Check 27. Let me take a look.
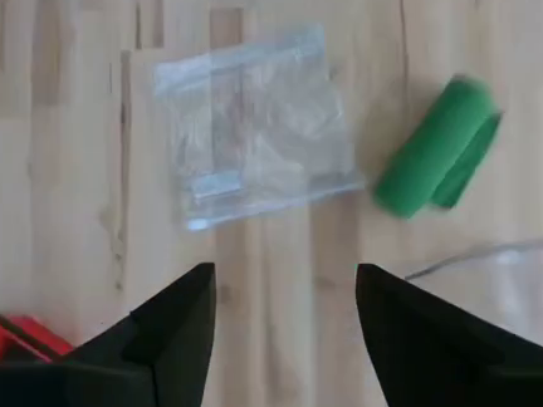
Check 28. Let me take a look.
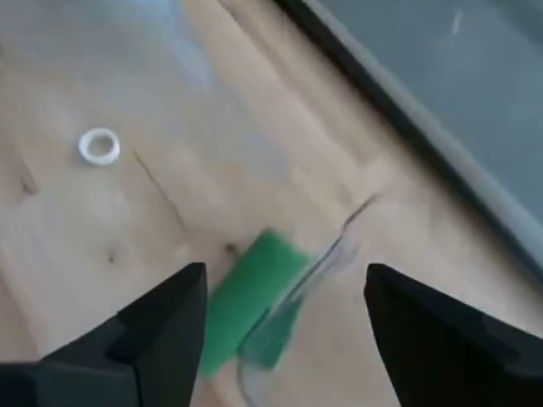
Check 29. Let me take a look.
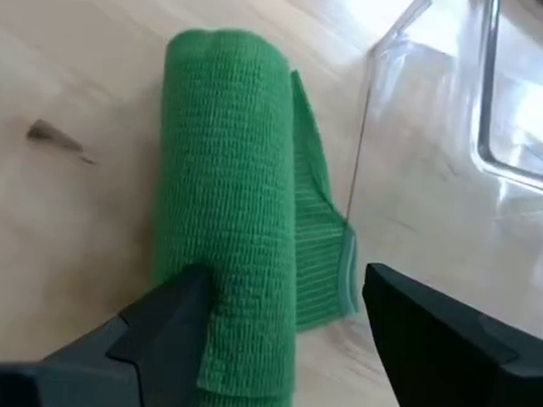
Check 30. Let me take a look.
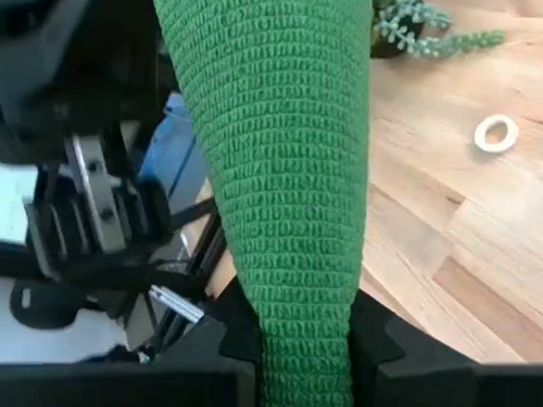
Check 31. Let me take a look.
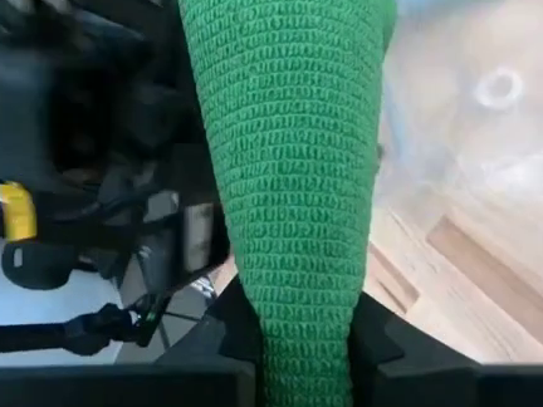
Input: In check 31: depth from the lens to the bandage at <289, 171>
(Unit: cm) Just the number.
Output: 7.9
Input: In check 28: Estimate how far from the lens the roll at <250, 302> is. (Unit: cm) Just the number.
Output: 30.7
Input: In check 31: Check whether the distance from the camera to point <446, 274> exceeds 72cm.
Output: No
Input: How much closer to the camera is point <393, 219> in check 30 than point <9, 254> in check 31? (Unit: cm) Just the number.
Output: 123.3
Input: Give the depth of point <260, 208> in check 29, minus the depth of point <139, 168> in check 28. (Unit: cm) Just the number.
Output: -26.6
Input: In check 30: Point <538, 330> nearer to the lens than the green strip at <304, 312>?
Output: No
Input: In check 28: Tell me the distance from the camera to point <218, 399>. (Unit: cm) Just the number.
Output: 30.7
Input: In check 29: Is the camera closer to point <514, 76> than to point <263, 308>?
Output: No
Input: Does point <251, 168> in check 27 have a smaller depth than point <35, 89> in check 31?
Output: No
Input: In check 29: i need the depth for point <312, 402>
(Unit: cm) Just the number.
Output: 14.0
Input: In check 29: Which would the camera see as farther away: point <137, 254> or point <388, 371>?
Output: point <137, 254>
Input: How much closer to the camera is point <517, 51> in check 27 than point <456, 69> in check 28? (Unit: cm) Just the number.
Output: 10.1
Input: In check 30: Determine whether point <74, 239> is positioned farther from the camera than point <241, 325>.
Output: Yes
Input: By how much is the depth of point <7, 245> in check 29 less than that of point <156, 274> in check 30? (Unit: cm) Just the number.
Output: 62.7
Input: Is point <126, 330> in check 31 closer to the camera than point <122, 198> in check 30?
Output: No
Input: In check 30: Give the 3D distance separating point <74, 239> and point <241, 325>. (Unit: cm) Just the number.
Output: 11.6
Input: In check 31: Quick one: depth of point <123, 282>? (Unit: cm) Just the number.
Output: 304.4
